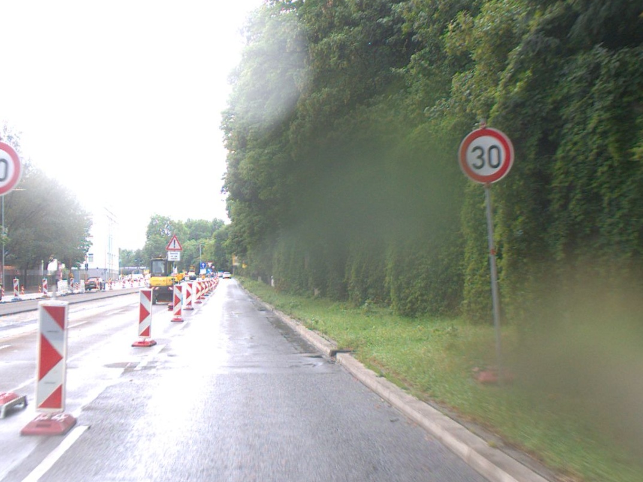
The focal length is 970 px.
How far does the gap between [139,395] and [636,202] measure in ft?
24.0

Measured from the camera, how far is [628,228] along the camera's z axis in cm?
1388

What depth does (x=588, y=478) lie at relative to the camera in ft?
21.5

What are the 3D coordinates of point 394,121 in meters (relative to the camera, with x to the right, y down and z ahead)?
(2.47, -3.90, 33.37)

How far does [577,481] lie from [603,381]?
13.4ft

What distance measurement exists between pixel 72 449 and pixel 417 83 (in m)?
23.7

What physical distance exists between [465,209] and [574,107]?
823cm

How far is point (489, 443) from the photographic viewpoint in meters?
8.17

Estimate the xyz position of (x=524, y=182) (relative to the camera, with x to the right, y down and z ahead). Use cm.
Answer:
(316, -86, 1534)

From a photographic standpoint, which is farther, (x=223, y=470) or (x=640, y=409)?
(x=640, y=409)

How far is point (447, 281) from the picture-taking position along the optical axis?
85.5 ft

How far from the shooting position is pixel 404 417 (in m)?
10.8

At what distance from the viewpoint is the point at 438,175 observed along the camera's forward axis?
26.4 meters

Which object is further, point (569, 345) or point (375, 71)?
point (375, 71)

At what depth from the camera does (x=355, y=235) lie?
35367 mm

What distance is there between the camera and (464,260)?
1020 inches

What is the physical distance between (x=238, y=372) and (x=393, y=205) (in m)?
12.1

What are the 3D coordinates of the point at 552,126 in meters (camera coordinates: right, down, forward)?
(3.52, -1.67, 15.02)

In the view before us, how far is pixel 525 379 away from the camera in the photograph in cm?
1165

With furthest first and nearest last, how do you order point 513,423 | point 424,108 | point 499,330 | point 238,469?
point 424,108 → point 499,330 → point 513,423 → point 238,469

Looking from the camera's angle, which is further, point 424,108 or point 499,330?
point 424,108

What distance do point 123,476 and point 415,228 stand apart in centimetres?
1972

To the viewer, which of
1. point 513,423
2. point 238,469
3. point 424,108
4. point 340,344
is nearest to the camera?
point 238,469
